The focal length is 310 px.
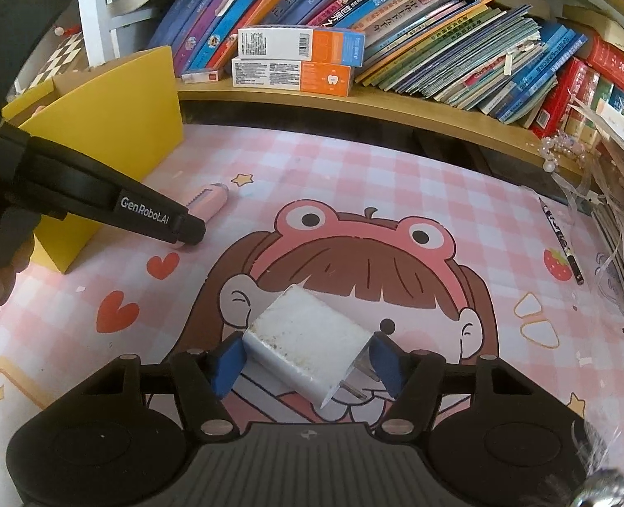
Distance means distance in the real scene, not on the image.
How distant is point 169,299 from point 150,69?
0.724ft

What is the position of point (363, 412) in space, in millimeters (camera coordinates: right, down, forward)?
(27, 82, 142)

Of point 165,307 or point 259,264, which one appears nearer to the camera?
point 165,307

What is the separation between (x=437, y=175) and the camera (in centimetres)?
29.5

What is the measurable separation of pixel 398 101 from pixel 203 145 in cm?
23.9

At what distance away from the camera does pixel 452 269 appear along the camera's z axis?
20.9cm

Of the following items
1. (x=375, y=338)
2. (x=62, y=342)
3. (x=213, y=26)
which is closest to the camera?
(x=375, y=338)

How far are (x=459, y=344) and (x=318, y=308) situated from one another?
98 millimetres

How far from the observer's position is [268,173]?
0.910 ft

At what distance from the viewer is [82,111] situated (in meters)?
0.167

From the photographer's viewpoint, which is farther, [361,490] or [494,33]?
[494,33]

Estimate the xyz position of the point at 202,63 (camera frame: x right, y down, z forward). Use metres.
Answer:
(-0.160, -0.283, 0.371)

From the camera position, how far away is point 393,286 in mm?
197

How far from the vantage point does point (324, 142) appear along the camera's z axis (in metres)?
0.323

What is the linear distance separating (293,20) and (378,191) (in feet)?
0.853

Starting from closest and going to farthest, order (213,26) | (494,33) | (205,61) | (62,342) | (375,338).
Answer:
(375,338) < (62,342) < (494,33) < (213,26) < (205,61)

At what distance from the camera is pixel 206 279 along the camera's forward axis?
0.633 feet

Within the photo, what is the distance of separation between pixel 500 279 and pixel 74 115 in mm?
348

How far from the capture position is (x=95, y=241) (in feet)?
0.693

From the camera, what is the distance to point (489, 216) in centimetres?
25.6

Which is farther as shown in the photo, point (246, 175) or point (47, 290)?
point (246, 175)

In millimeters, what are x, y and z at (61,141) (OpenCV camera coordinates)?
(-180, -84, 156)

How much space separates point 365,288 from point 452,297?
62 mm
